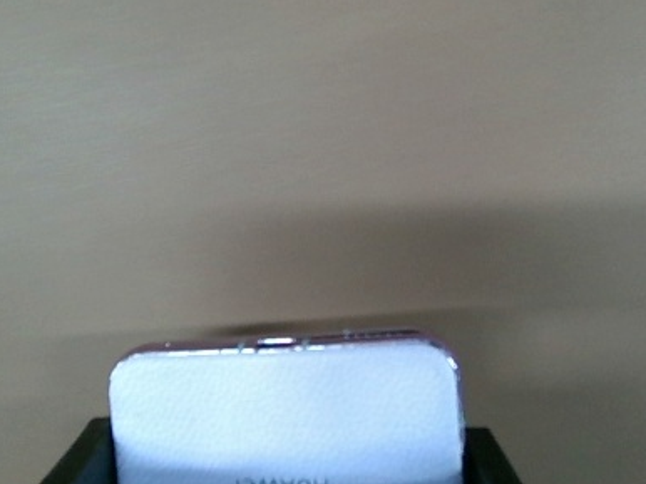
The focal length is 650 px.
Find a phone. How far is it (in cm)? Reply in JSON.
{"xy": [288, 463], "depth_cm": 13.7}
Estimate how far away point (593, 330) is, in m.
0.189
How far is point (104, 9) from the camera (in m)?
0.181
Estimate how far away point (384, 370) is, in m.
0.136
